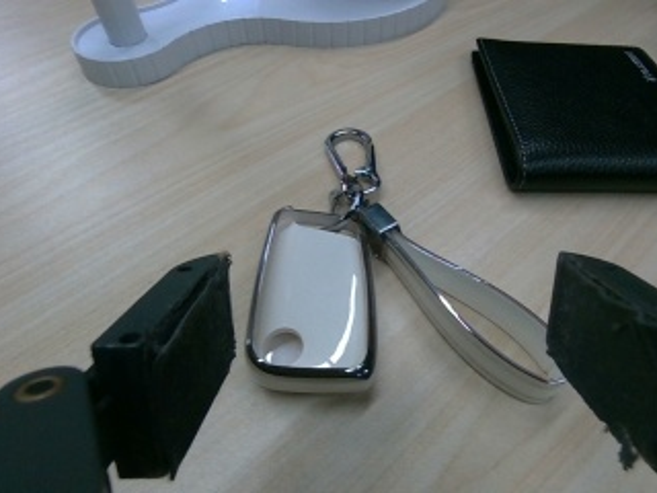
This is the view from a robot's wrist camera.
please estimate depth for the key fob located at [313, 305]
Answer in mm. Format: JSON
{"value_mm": 148}
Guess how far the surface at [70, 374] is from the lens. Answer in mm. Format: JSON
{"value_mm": 67}
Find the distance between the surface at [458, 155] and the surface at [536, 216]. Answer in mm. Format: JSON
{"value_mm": 47}
